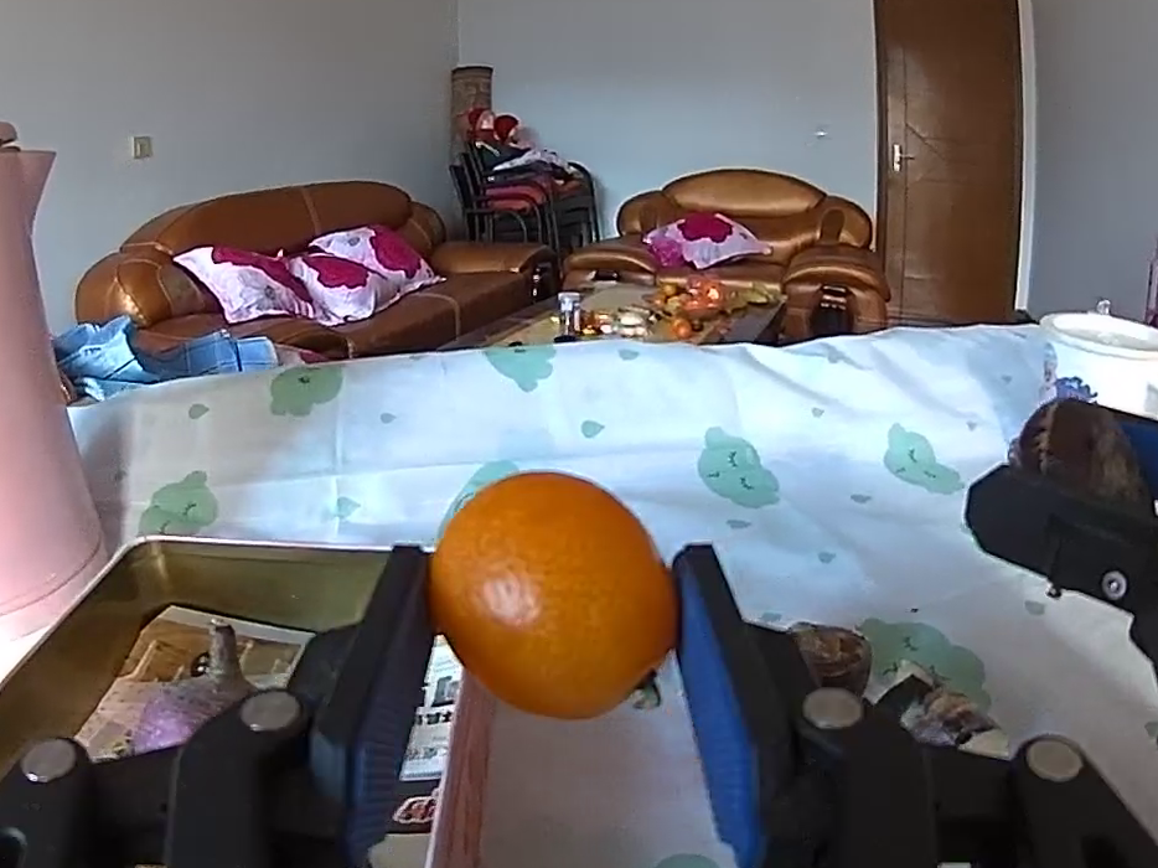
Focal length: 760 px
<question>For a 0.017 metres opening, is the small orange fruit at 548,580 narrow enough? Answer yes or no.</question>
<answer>No.</answer>
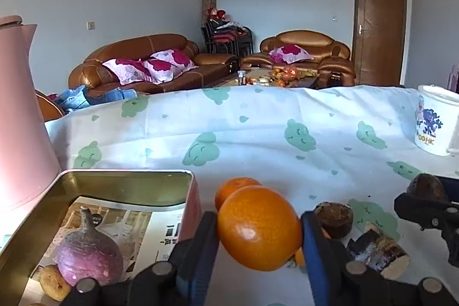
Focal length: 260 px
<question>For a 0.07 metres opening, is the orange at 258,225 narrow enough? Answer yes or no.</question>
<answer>Yes.</answer>
